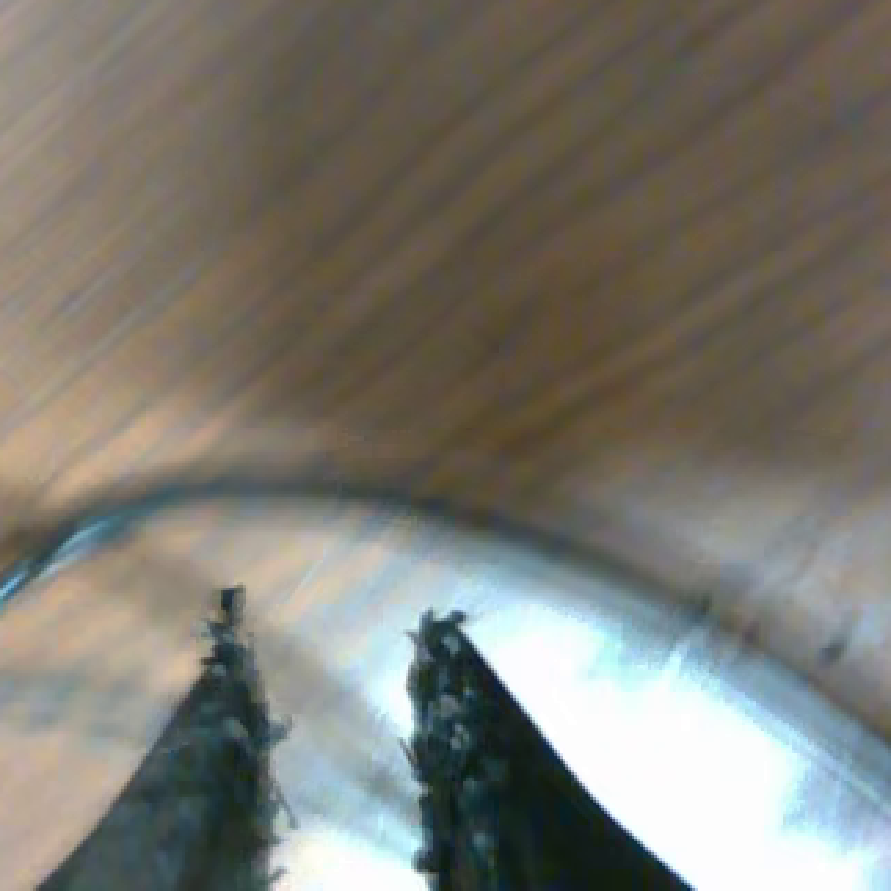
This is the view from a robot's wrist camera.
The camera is 0.132 metres above the table.
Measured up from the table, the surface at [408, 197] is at 0.000 metres.
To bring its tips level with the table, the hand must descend 0.044 metres.
